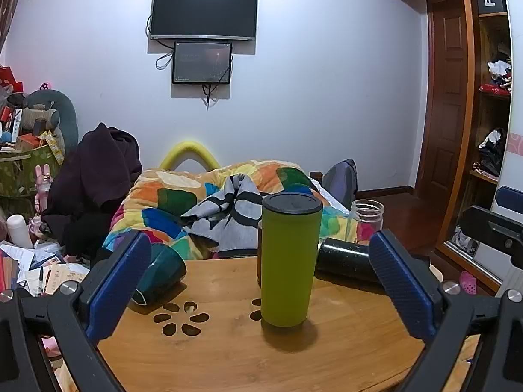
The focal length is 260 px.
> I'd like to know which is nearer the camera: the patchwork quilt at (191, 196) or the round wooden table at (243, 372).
round wooden table
